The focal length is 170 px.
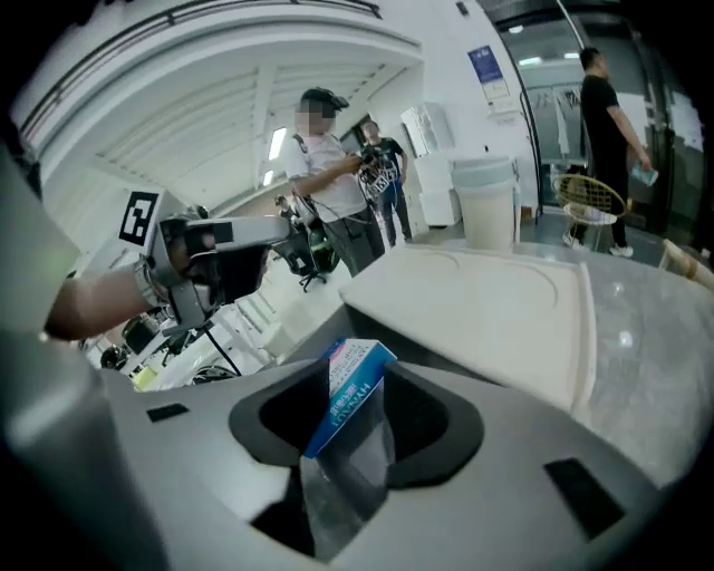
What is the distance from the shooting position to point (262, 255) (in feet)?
0.579

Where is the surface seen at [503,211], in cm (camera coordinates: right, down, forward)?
(19.7, -9.5, 17.7)

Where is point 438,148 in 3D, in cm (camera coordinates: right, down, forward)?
(102.0, -167.5, 169.4)

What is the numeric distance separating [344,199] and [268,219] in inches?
33.92

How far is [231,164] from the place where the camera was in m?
2.635

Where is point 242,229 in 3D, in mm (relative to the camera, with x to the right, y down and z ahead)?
(-110, -50, 140)

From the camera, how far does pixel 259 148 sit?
2502 mm

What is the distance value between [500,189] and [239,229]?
30.5 centimetres

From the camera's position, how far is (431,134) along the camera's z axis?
1.640 m

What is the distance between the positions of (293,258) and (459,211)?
2551 mm

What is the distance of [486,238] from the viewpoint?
0.687 feet

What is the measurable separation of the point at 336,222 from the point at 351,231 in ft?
0.357

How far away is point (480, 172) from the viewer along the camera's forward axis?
16.6 cm

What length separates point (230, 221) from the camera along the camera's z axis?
0.434 ft

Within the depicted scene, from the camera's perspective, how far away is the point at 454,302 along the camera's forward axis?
0.145 metres

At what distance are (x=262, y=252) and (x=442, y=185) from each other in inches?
93.31

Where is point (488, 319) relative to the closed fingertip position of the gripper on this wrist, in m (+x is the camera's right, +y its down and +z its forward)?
(0.114, -0.021, 0.012)

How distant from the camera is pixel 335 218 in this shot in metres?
0.958

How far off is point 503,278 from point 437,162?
230.4 cm
